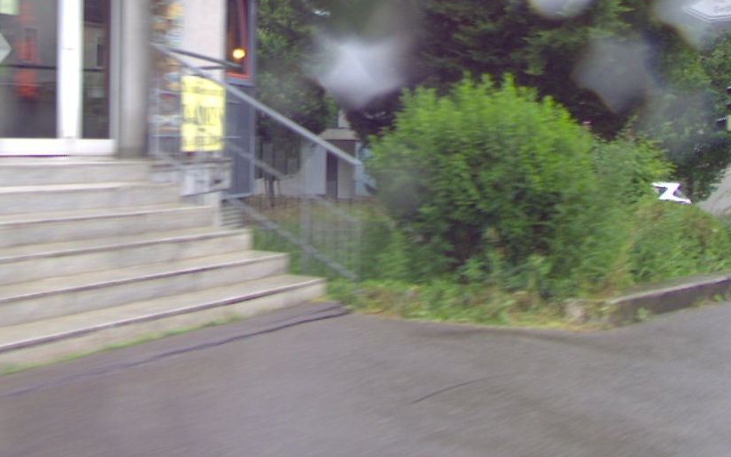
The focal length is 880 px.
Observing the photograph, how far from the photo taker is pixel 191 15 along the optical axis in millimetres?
10019

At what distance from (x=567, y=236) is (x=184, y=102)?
360 centimetres

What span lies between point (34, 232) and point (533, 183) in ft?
14.8

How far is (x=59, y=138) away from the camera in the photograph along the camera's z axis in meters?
8.59

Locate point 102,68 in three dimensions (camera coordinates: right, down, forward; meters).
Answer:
(-2.82, -1.66, 9.18)

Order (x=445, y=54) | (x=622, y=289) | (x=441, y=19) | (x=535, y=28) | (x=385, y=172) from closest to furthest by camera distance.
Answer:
(x=622, y=289) → (x=385, y=172) → (x=535, y=28) → (x=445, y=54) → (x=441, y=19)

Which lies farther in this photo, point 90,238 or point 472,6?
point 472,6

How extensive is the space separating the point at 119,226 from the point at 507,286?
340 cm

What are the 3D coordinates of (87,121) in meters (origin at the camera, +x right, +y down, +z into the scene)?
(-2.92, -1.08, 8.99)

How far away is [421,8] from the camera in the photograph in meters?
15.2

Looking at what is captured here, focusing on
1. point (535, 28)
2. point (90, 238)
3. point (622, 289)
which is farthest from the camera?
point (535, 28)

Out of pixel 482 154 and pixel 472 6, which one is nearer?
pixel 482 154

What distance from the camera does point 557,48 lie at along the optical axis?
44.1 feet

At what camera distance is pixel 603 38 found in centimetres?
1317

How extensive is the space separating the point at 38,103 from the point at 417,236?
4.71 m

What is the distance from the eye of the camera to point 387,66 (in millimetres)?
15299

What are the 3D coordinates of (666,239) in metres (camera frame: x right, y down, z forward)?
(2.89, 0.07, 9.53)

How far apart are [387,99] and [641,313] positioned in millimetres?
8100

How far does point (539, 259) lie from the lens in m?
7.68

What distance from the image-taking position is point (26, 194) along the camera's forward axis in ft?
19.7

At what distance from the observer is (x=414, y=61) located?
15169mm

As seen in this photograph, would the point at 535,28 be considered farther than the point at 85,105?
Yes

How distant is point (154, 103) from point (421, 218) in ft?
10.1
